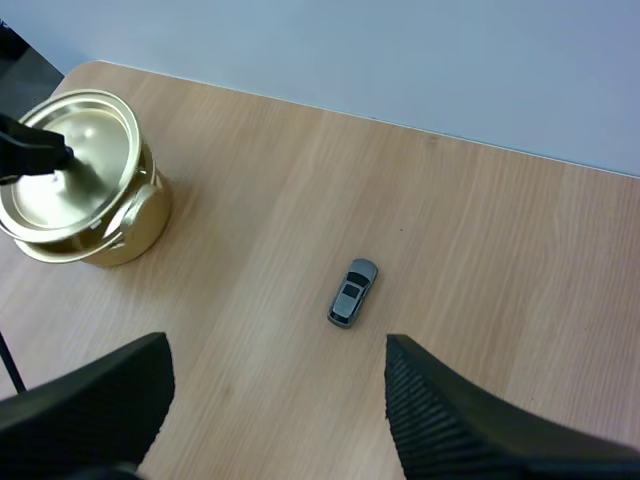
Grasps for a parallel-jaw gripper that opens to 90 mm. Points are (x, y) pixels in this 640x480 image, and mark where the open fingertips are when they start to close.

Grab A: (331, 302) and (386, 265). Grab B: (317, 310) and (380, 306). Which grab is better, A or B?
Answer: B

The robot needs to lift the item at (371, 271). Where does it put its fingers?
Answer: [[332, 284], [377, 304]]

